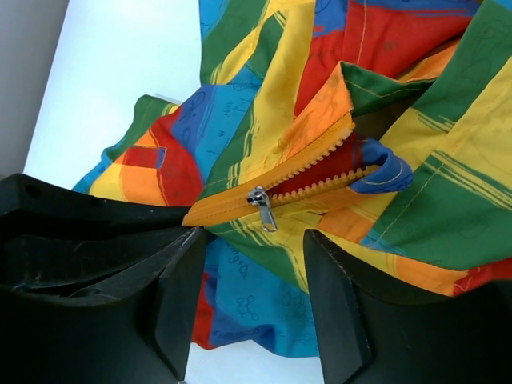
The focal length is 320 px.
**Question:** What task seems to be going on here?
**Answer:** A robot seems to be working the zipper on a colorful striped fabric item.

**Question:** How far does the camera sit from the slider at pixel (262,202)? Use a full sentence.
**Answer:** Looking through the camera, the slider at pixel (262,202) is about 0.155 meters away.

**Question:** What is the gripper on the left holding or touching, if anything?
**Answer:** The black gripper on the left appears to be holding the end of the orange zipper.

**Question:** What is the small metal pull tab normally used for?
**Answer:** Opening and closing a zipper

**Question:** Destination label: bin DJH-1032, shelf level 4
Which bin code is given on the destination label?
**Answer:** DJH-1032

